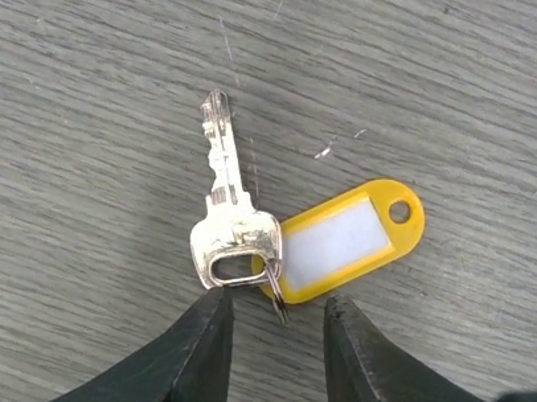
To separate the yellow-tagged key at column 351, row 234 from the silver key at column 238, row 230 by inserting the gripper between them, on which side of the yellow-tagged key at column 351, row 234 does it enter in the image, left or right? left
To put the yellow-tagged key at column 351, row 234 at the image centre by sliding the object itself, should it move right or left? left
